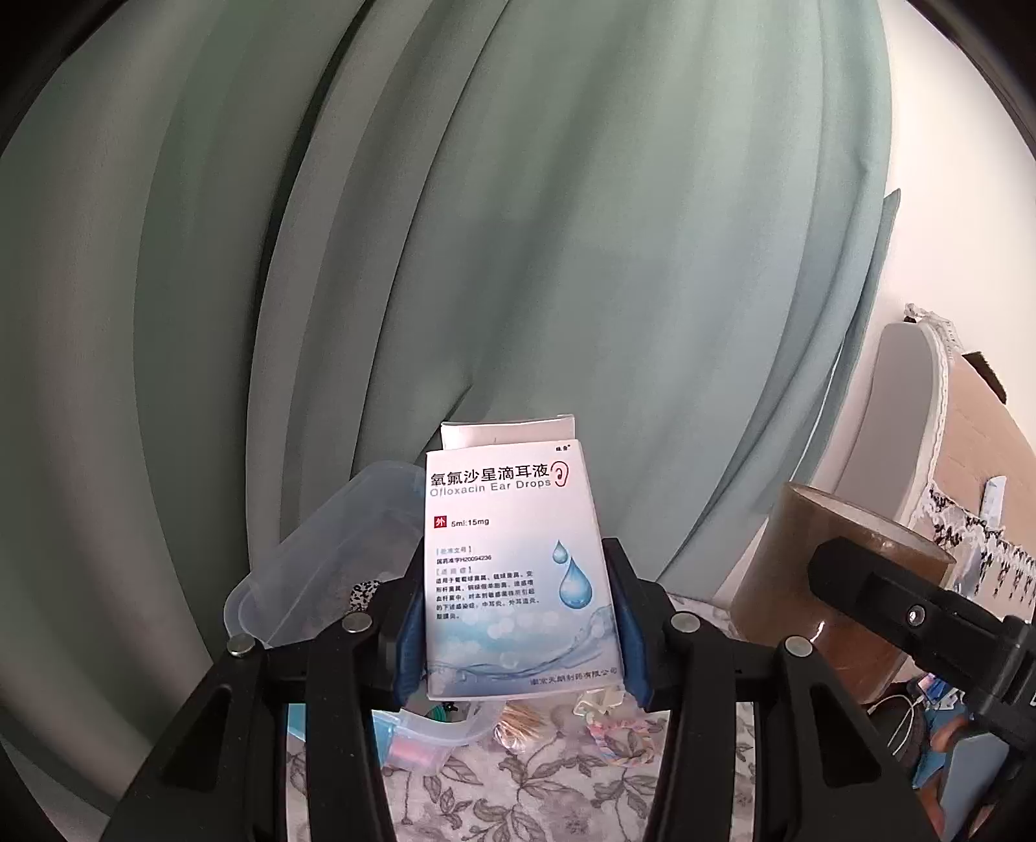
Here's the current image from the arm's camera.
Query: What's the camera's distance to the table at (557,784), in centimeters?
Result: 28 cm.
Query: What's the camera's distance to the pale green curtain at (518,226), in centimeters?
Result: 40 cm.
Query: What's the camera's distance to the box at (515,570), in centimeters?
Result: 9 cm.
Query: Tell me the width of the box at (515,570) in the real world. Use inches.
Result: 2 in
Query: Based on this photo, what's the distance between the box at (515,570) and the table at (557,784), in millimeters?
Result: The distance is about 349 mm.
